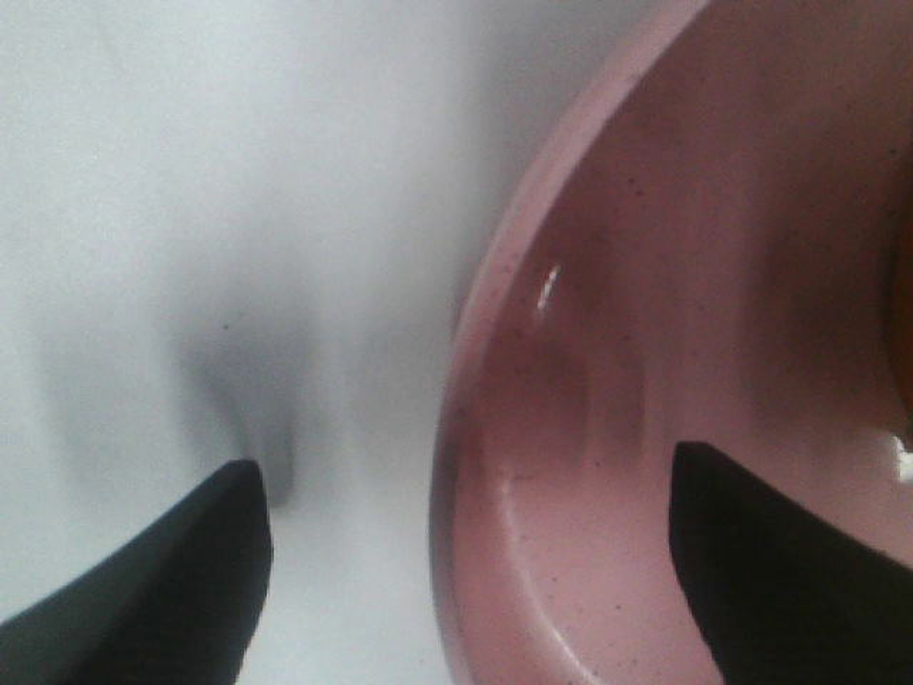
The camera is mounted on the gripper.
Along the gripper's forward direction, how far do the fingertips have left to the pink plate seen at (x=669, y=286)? Estimated 1.6 cm.
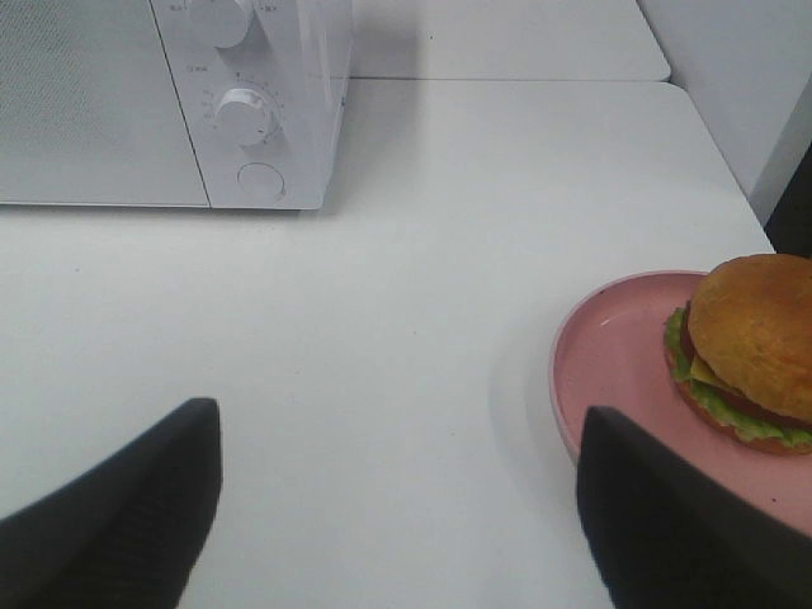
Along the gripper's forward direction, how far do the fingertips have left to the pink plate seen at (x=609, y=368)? Estimated 25.9 cm.
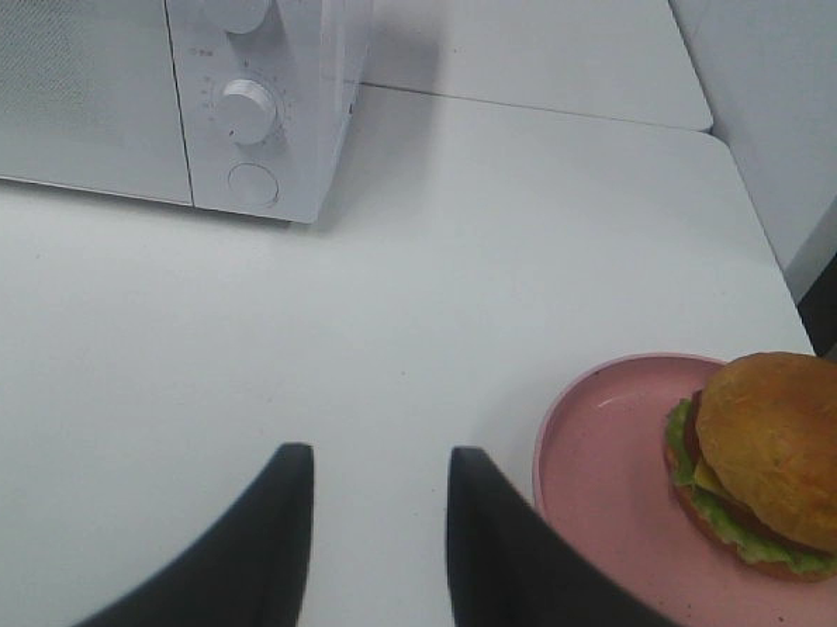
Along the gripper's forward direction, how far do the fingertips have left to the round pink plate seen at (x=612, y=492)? Estimated 22.2 cm.
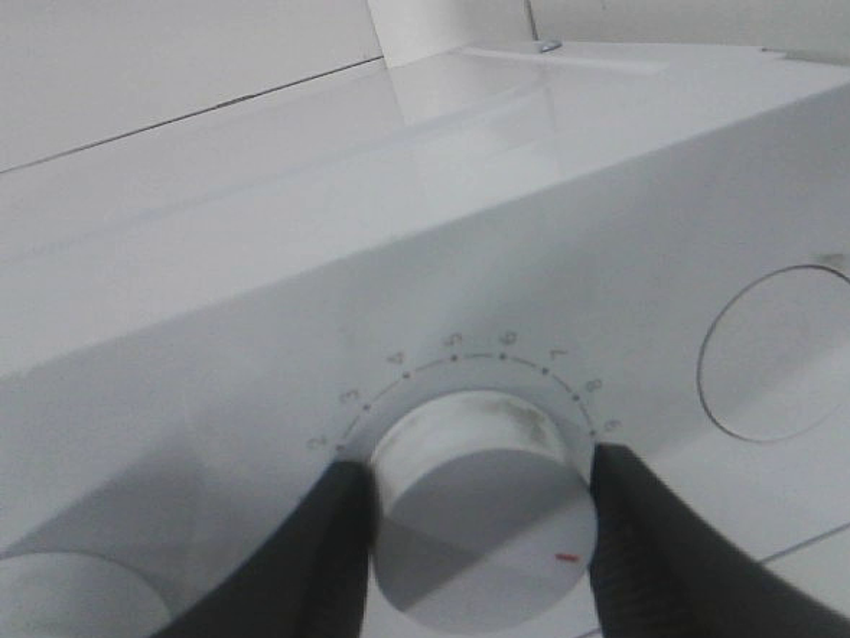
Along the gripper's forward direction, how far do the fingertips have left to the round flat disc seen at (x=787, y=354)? Estimated 2.0 cm.
